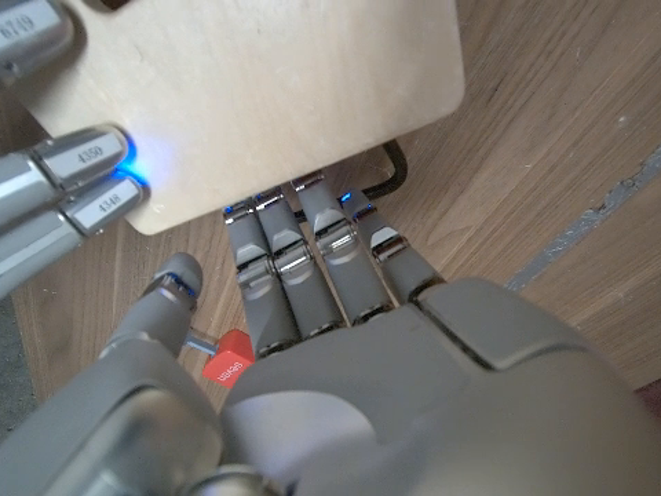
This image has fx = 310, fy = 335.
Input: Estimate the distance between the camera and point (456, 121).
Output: 22.0 centimetres
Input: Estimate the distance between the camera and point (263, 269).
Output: 11.9 centimetres
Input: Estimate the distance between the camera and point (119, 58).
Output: 10.9 centimetres
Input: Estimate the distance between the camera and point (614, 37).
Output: 18.9 centimetres
